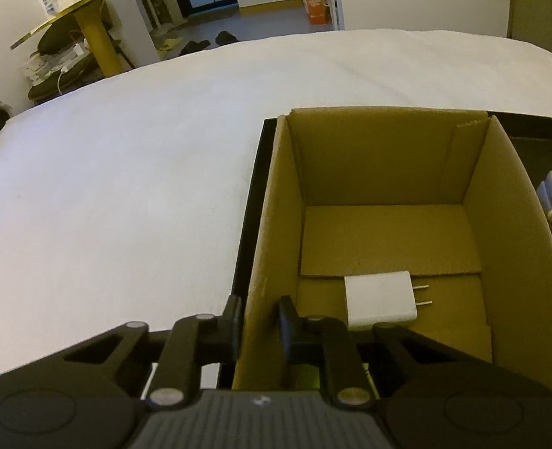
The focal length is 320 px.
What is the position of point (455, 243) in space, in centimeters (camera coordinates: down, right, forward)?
(1.4, 13.8, 21.8)

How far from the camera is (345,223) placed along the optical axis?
9.65 inches

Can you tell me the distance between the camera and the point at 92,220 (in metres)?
0.333

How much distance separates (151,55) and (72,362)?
194.7cm

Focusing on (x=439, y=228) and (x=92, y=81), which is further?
(x=92, y=81)

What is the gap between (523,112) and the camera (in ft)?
1.045

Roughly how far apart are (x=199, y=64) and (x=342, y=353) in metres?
0.617

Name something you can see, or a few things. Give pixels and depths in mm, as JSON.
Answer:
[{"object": "white plug adapter", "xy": [382, 299], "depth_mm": 190}, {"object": "open cardboard box", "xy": [383, 164], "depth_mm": 220}, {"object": "white sheet", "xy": [114, 198], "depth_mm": 348}, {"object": "gold table", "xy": [92, 22], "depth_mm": 742}]

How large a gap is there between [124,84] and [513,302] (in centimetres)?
74.0

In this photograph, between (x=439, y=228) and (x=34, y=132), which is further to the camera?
(x=34, y=132)

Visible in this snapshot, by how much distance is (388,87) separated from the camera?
0.391m

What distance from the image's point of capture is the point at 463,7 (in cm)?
107.4

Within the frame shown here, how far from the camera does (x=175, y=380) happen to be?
0.207 ft

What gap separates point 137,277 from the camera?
0.886ft

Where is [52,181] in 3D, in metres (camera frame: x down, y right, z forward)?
(-0.069, -0.354, 0.416)

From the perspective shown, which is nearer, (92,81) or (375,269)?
(375,269)

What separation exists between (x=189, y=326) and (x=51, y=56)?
69.10 inches

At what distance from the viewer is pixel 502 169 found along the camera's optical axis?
16.6 centimetres
